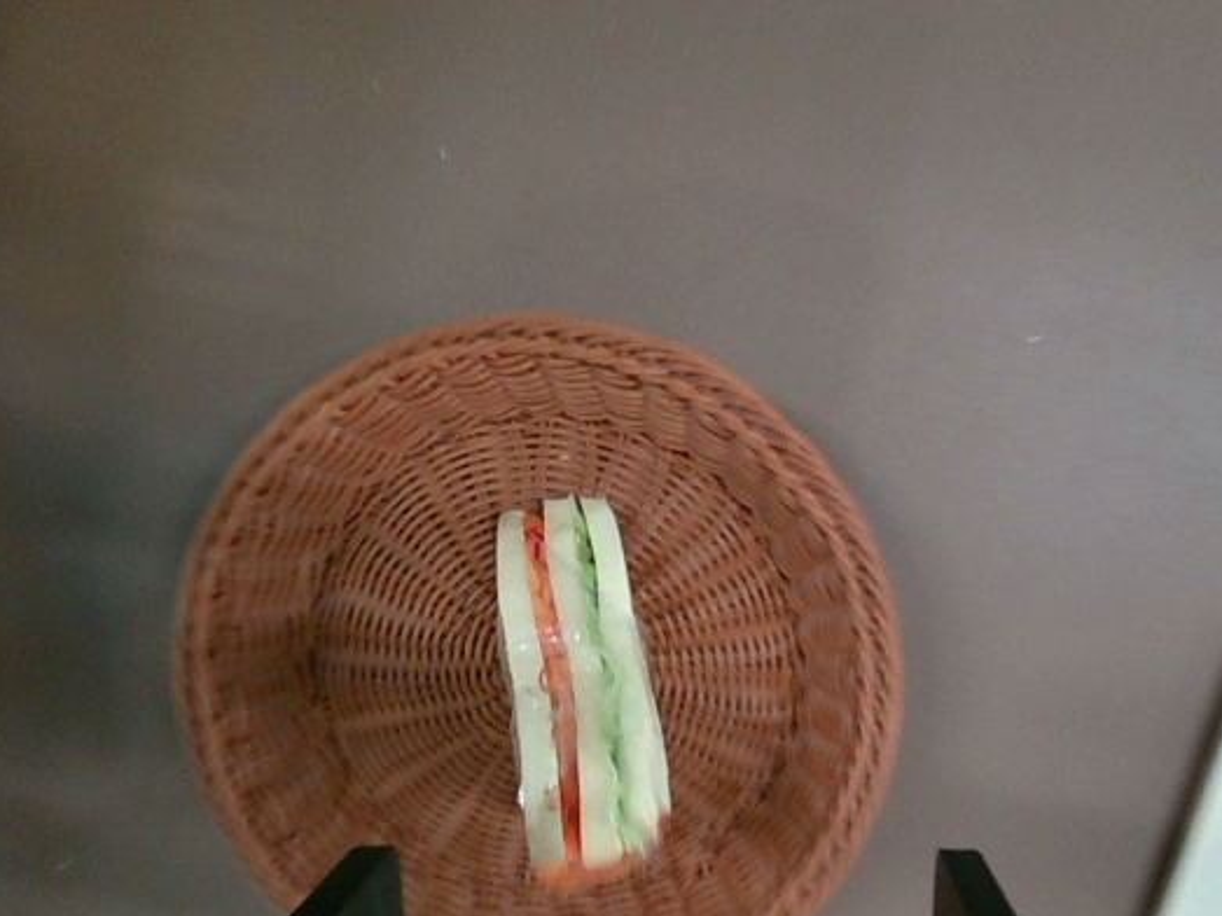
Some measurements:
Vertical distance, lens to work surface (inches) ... 16
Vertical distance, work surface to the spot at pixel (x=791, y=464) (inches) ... 2
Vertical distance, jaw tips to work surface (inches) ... 10
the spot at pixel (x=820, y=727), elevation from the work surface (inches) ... 1
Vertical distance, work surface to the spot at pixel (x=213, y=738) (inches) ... 2
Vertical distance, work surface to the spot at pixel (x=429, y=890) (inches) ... 1
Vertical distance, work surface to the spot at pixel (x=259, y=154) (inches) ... 0
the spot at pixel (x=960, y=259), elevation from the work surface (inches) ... 0
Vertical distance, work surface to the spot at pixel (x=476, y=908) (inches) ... 1
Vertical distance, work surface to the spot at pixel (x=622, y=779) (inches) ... 4
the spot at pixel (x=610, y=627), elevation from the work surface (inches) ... 3
